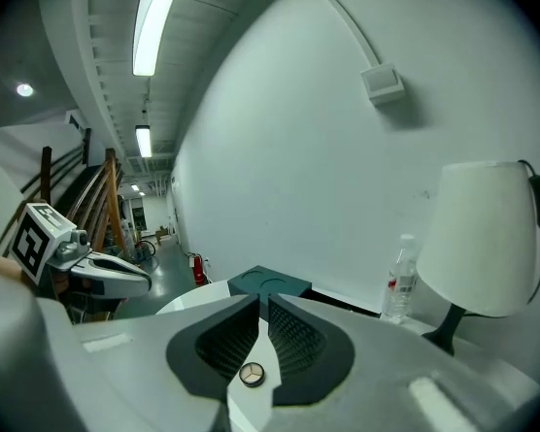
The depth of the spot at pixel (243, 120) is 68.2 cm.
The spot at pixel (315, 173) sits 44.7 cm from the camera.
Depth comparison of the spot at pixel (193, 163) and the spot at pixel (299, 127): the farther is the spot at pixel (193, 163).
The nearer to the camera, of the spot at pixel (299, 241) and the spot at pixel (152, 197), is the spot at pixel (299, 241).
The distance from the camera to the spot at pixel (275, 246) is 65.3 cm.
